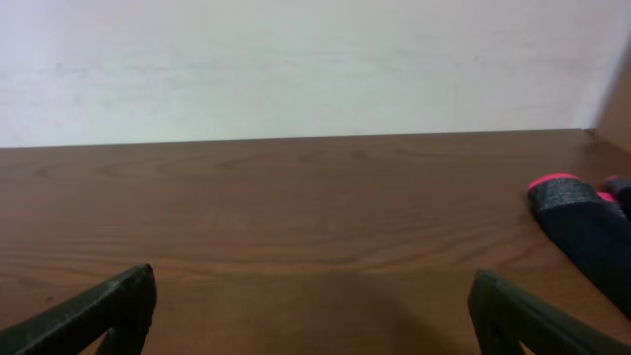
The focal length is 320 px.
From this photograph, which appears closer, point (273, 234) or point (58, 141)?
point (273, 234)

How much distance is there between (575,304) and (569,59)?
0.471 meters

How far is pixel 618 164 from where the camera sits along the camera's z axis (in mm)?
499

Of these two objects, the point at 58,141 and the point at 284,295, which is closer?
the point at 284,295

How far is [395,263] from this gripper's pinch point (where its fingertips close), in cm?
26.0

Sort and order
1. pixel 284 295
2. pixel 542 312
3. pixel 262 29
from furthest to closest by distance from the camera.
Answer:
pixel 262 29 → pixel 284 295 → pixel 542 312

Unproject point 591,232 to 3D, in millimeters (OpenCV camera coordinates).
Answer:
(289, 58, 329)

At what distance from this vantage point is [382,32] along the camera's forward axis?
1.728ft

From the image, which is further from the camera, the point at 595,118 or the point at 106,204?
the point at 595,118

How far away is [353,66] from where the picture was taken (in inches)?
21.79

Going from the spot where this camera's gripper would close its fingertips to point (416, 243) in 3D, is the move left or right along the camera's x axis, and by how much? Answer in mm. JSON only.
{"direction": "right", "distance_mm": 117}

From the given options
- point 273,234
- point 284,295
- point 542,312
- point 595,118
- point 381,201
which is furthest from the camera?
point 595,118

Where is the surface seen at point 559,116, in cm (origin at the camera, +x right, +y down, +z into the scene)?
(47.4, -11.4, 60.7)

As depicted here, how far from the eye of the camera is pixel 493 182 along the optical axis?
0.461 meters

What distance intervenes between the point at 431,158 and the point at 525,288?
27.0cm

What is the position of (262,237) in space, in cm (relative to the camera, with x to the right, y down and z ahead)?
(-5.8, 7.1, 37.3)

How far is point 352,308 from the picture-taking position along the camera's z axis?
0.288 m

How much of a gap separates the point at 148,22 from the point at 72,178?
277 mm

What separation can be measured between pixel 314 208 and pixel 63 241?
0.989ft

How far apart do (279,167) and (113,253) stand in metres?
0.256

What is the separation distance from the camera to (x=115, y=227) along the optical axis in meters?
0.394

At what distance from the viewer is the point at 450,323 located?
0.888ft

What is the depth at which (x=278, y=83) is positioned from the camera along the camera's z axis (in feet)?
1.847

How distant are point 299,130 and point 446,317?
418 mm

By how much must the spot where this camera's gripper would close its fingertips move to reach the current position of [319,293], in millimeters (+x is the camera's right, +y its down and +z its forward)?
(7, 76, 208)

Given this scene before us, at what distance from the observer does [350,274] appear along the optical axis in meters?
0.321

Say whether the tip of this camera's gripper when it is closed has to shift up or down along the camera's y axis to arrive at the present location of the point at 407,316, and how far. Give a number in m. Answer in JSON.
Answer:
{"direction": "down", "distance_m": 0.088}
